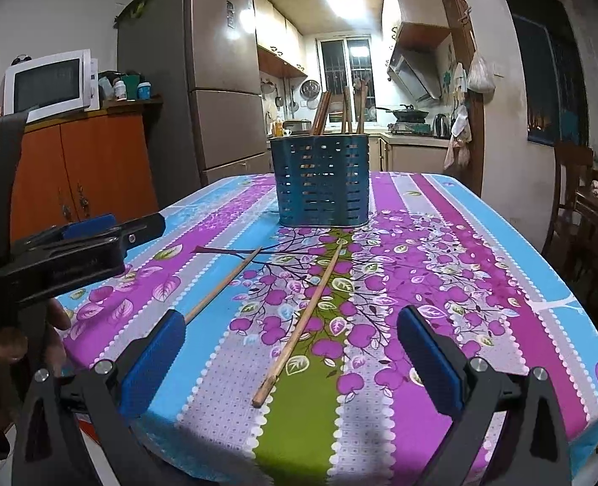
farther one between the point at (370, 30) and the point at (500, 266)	The point at (370, 30)
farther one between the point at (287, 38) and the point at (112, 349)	The point at (287, 38)
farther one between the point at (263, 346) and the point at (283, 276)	The point at (283, 276)
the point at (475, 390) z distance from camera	55 millimeters
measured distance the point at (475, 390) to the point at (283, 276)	241 millimeters
